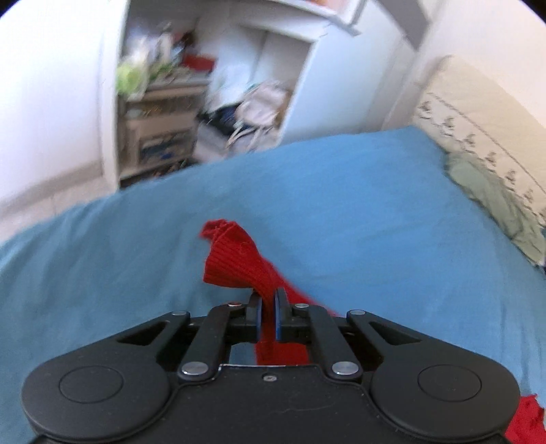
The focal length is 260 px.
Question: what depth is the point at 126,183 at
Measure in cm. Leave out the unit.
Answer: 76.5

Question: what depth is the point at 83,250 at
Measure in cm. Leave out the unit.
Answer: 19.8

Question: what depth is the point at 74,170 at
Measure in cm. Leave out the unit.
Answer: 70.1

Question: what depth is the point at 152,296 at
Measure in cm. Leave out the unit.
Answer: 20.3

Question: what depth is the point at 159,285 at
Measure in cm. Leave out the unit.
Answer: 21.2

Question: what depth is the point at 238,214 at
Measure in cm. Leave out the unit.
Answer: 29.7

